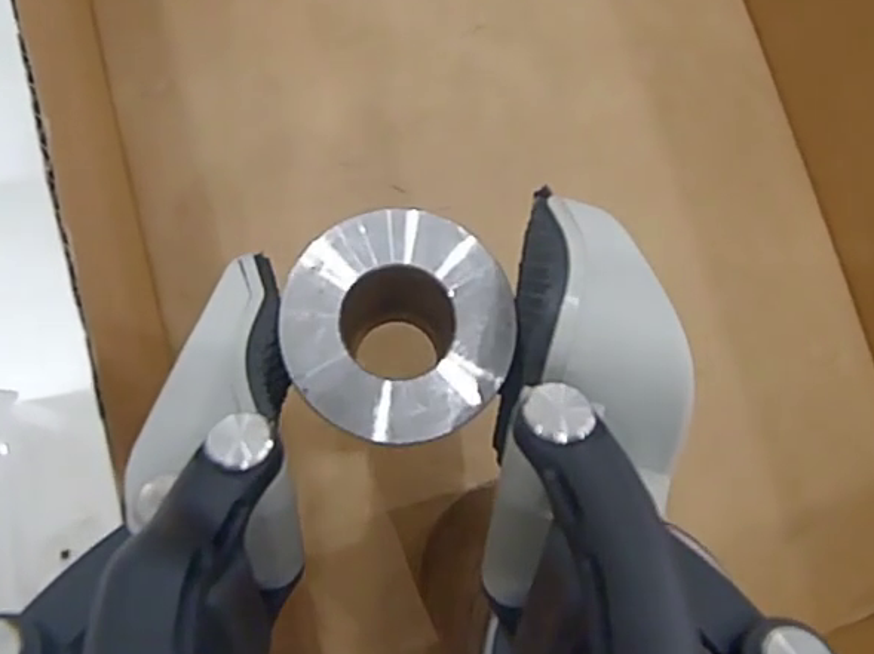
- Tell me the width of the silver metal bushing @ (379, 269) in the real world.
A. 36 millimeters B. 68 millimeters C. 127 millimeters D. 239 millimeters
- A
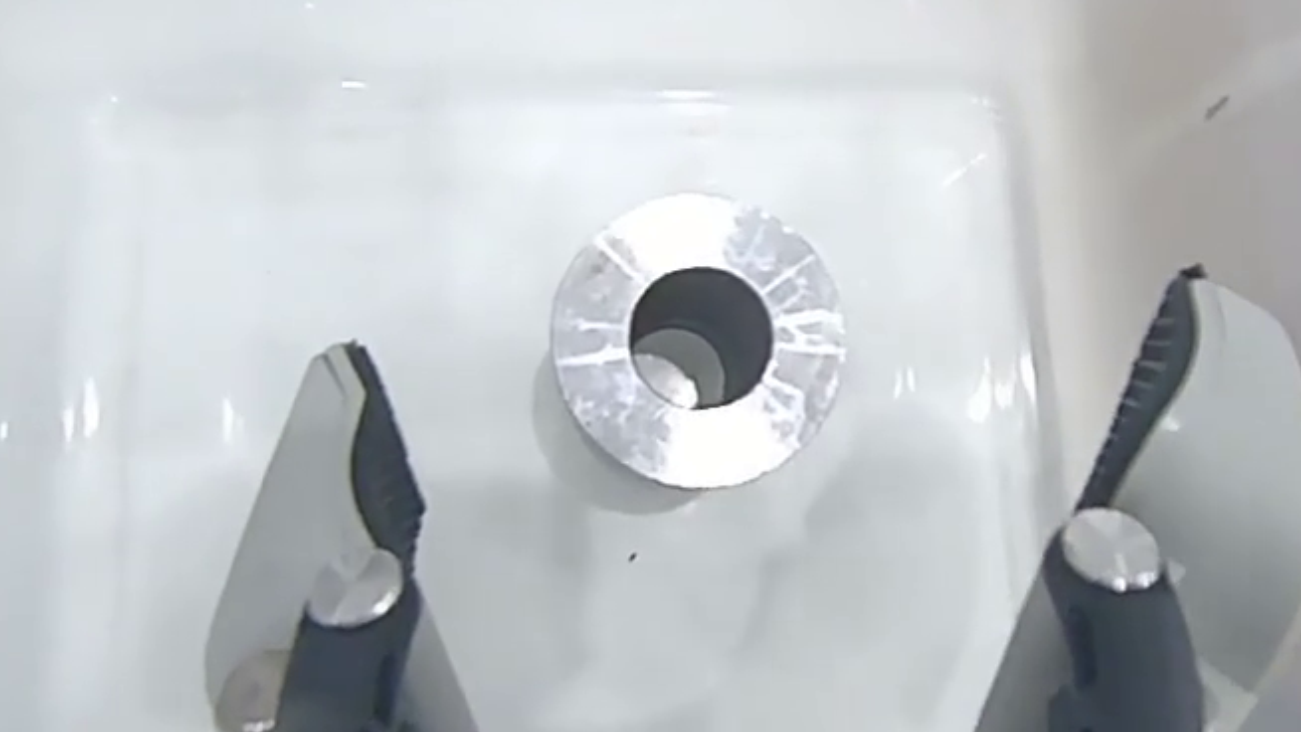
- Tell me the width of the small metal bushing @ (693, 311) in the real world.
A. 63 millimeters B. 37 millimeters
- B
